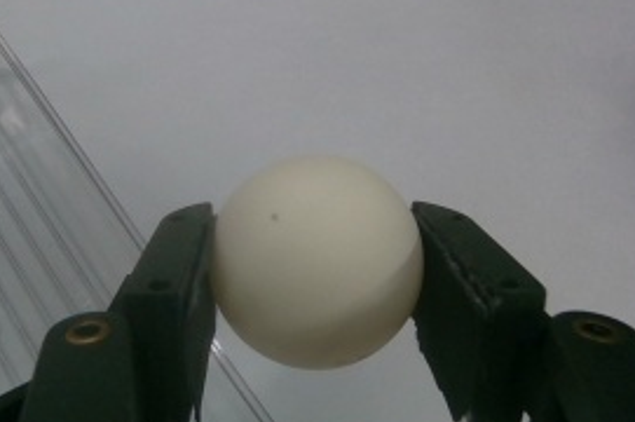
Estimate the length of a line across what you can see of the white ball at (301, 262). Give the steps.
True size ≈ 3.6 cm
Edge pixels: (214, 262), (422, 262)
Apparent size = 422 - 214 = 208 px
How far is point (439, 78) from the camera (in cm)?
33.2
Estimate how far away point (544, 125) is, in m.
0.331
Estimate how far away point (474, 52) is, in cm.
35.3
